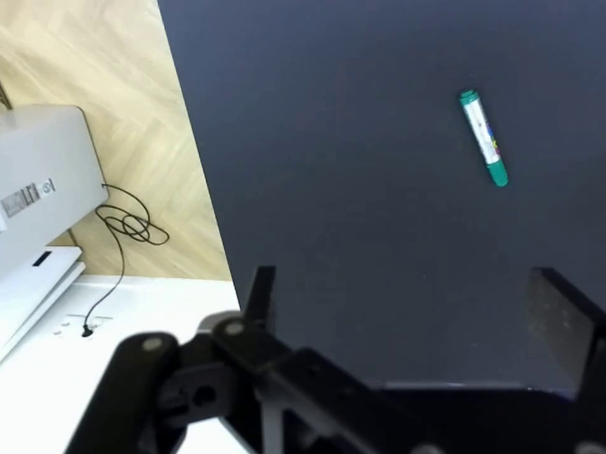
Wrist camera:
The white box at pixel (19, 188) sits 4.4 ft from the camera.
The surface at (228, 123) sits 1.9 ft from the camera.
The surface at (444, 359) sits 2.3 ft from the camera.
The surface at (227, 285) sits 5.8 ft from the camera.
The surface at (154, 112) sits 4.9 ft from the camera.
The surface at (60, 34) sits 4.8 ft from the camera.
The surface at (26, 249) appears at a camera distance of 4.6 ft.
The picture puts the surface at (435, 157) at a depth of 1.8 ft.
